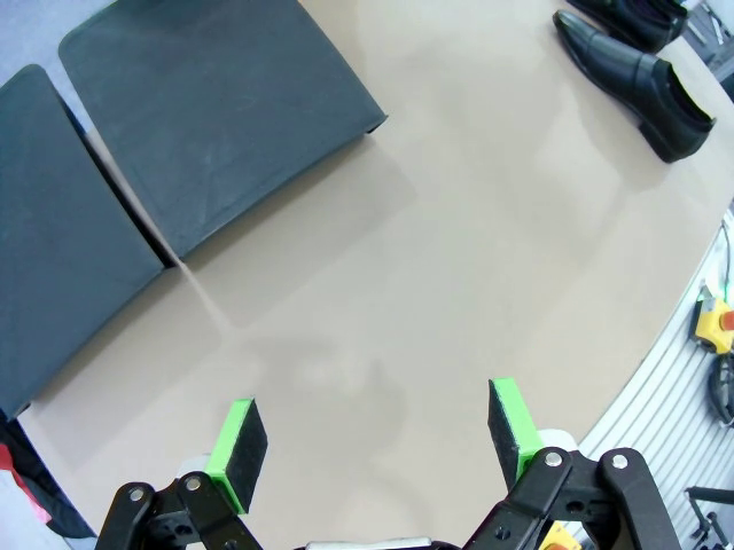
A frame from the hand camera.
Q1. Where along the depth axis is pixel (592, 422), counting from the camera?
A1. 39.0 centimeters

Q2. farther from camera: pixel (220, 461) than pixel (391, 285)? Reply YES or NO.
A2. NO

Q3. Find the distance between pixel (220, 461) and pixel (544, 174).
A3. 44.1 centimeters

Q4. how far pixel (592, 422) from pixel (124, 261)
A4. 47.7 centimeters

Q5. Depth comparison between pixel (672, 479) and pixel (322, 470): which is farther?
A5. pixel (672, 479)

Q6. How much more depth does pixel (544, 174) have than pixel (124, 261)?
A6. 14.4 centimeters

